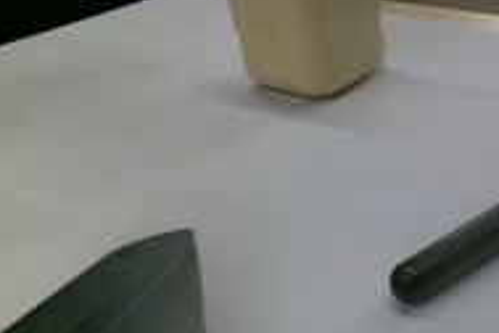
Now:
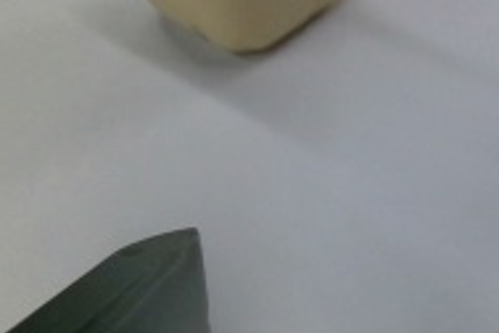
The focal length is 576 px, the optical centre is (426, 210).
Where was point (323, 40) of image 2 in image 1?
[372, 89]
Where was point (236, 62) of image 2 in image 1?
[313, 103]
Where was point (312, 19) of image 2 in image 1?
[362, 80]
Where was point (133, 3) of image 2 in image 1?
[232, 84]
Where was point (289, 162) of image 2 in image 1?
[362, 143]
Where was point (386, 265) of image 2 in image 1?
[442, 181]
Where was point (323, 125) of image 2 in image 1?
[382, 125]
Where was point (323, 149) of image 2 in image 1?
[385, 135]
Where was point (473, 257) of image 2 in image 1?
out of view
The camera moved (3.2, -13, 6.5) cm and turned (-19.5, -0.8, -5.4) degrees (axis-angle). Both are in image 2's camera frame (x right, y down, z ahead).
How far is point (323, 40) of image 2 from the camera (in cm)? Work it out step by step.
Same point in image 1: (372, 89)
Lens distortion: small
Corrected for the turn = (372, 89) rotated by (19.5, 0.8, 5.4) degrees = (396, -146)
Parallax in y = -146 - 40 = -186 px
Pixels from centre = -146 - 210 = -356 px
Depth = (focal length * move down - pixels from centre * move ahead) / parallax = (576 * (-13) - (-356) * 6.5) / (-186) = (-7488 - (-2314)) / (-186) = -5174 / (-186) = 27.8 cm
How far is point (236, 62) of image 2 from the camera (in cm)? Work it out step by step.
Same point in image 1: (313, 103)
Lens distortion: small
Corrected for the turn = (313, 103) rotated by (19.5, 0.8, 5.4) degrees = (328, -134)
Parallax in y = -134 - 62 = -196 px
Pixels from centre = -134 - 210 = -344 px
Depth = (focal length * move down - pixels from centre * move ahead) / parallax = (576 * (-13) - (-344) * 6.5) / (-196) = (-7488 - (-2236)) / (-196) = -5252 / (-196) = 26.8 cm
